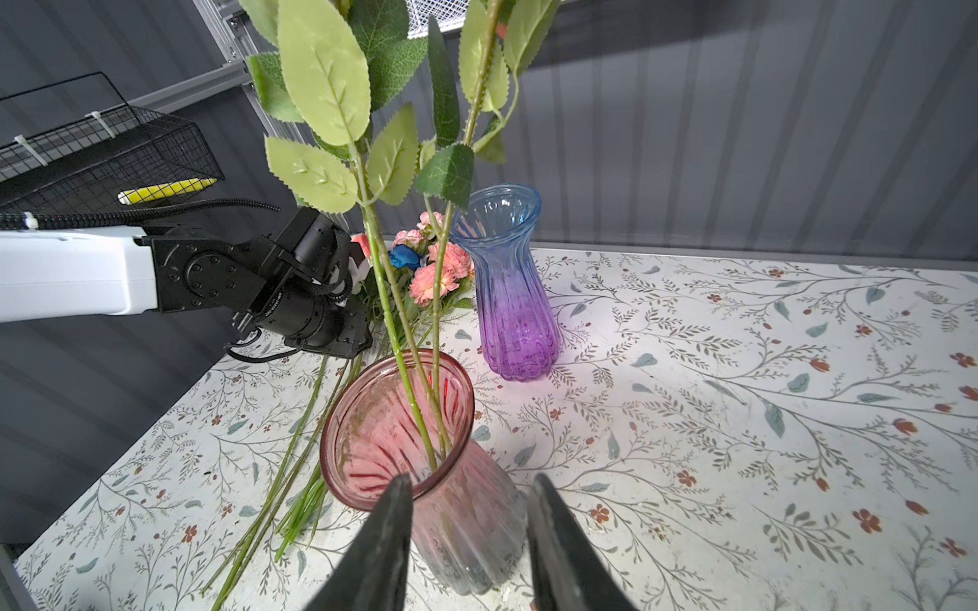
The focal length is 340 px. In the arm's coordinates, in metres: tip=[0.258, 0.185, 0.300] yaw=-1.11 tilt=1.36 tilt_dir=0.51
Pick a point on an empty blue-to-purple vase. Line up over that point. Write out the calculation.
Empty blue-to-purple vase: at (513, 317)
Going straight down, the gripper lands: below the image
Gap right in the image ≈ 0.012 m
Gap up in the image ≈ 0.244 m
Image right, in the arm's axes = (cos(yaw), sin(yaw)) = (cos(-1.11), sin(-1.11)) = (0.445, -0.896)
Image up, in the arm's axes = (-sin(yaw), cos(yaw)) = (0.896, 0.445)
Move = gap right * image right + gap up * image up = 0.012 * (0.445, -0.896) + 0.244 * (0.896, 0.445) = (0.224, 0.098) m
Target = tip + move = (0.258, 0.185) + (0.224, 0.098) = (0.482, 0.283) m
Length of the move = sqrt(0.224^2 + 0.098^2) = 0.244 m
Already lined up (within 0.02 m)? 0.244 >= 0.02, so no
